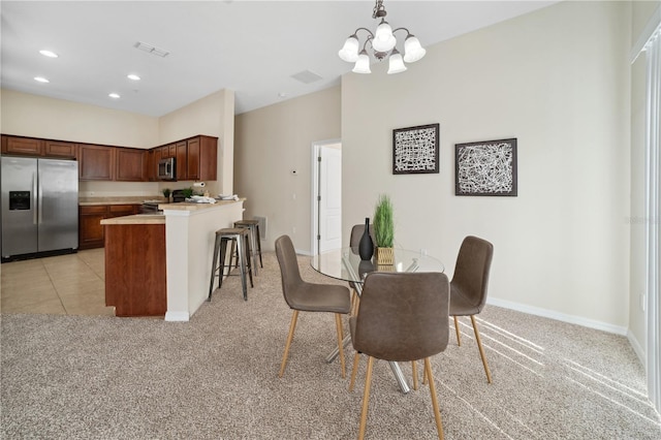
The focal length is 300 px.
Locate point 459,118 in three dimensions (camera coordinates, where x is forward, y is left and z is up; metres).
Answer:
(3.38, -1.43, 1.13)

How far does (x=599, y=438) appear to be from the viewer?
4.77 ft

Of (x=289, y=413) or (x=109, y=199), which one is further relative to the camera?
(x=109, y=199)

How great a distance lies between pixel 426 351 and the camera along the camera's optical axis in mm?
1331

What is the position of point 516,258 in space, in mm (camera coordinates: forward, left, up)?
(3104, -1908, -396)

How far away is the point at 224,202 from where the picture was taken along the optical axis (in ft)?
12.9

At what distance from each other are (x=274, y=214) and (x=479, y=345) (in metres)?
4.80

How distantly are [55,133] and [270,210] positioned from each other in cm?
432

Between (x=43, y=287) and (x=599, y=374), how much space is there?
558 cm

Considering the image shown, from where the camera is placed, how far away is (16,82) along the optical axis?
495cm

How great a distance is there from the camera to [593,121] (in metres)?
2.66

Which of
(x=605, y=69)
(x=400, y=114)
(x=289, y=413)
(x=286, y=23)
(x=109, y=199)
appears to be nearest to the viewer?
(x=289, y=413)

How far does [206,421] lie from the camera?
1.54m

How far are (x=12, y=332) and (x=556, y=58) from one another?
5.34 m

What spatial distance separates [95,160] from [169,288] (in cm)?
511

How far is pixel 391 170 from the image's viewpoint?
13.0 ft

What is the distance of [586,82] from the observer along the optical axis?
2.68m

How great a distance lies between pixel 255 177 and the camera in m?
6.38

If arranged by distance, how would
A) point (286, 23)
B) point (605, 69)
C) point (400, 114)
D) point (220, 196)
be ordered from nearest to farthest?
point (605, 69) → point (286, 23) → point (400, 114) → point (220, 196)

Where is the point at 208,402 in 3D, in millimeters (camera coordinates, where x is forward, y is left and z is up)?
(1694, 684, -1018)

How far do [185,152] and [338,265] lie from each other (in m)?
4.71

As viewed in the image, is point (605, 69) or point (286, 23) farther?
point (286, 23)

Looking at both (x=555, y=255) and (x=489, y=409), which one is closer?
(x=489, y=409)
